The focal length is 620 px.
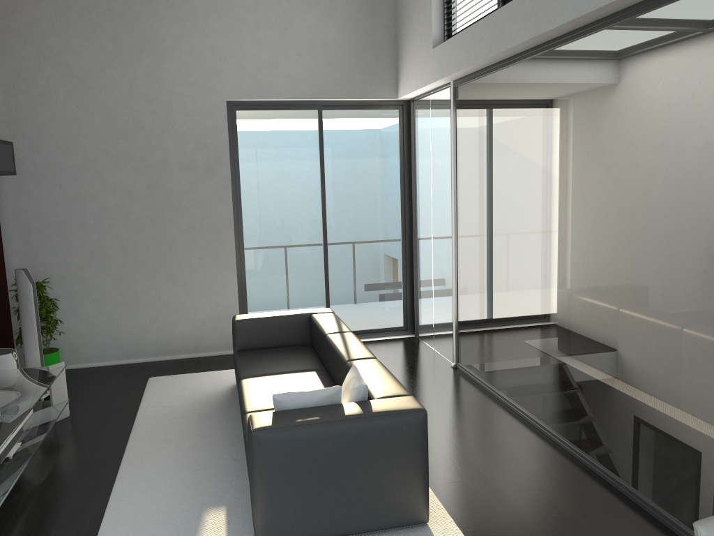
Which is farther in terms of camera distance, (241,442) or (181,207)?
(181,207)

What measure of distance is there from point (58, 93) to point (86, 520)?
4274 millimetres

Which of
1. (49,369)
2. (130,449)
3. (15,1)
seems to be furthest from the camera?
(15,1)

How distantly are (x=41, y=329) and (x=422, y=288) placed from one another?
392 cm

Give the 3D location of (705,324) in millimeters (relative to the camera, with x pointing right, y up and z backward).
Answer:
(1629, -265, -2886)

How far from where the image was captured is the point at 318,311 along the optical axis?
562cm

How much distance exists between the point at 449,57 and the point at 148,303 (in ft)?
12.7

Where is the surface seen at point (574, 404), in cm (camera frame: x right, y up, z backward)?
(141, -89, -401)

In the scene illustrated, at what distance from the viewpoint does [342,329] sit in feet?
16.2

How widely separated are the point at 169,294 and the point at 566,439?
4.24m

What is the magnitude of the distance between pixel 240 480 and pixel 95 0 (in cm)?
483

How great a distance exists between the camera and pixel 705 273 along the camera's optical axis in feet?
9.42

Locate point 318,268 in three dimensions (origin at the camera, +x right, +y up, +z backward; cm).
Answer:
(-43, 0, -697)

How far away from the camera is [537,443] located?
4272mm

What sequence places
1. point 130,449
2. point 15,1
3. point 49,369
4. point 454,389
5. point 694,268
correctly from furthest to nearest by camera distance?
point 15,1 → point 454,389 → point 49,369 → point 130,449 → point 694,268

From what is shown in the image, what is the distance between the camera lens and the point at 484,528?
3270 millimetres

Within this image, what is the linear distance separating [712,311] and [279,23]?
5132 mm

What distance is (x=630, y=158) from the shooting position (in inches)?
131

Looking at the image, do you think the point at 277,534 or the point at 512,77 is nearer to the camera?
the point at 277,534

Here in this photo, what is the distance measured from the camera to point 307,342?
18.3ft

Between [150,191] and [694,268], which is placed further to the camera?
[150,191]

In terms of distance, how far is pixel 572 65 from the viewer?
12.5 feet

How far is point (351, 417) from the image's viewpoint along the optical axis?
313cm
